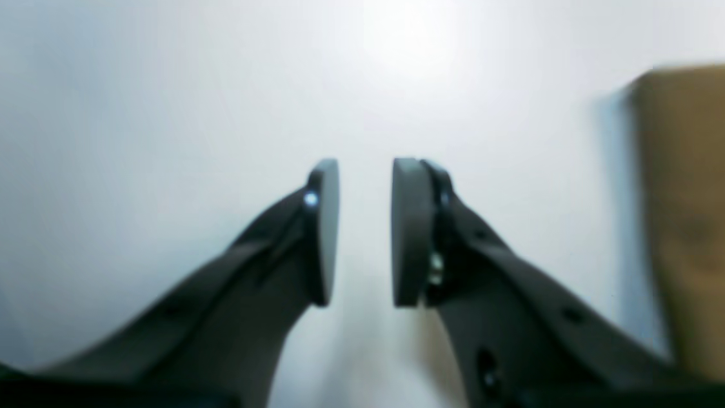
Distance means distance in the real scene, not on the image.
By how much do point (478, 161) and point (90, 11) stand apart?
0.835ft

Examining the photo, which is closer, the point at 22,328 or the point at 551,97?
the point at 551,97

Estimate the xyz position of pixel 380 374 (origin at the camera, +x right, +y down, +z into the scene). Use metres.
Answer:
(0.009, 0.081, 0.167)

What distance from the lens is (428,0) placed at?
0.172 meters

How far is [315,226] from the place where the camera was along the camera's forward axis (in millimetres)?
90

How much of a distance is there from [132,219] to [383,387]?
0.168 m

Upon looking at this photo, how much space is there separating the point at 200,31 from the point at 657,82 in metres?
0.232

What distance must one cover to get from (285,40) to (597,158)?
6.47 inches

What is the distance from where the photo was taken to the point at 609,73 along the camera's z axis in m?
0.151

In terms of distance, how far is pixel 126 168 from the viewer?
0.208m

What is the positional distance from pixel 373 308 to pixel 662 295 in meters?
0.126

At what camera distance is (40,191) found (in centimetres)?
22.3

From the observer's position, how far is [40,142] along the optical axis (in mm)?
225

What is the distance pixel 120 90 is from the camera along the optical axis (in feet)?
0.696

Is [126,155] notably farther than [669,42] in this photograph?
Yes

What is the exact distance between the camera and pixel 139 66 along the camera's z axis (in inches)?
8.27

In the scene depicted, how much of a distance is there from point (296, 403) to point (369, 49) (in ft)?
0.596

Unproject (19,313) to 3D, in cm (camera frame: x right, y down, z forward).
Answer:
(-21.6, 6.9, 22.2)

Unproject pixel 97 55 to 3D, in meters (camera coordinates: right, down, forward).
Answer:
(-0.164, -0.092, 0.218)

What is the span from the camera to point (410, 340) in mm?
165
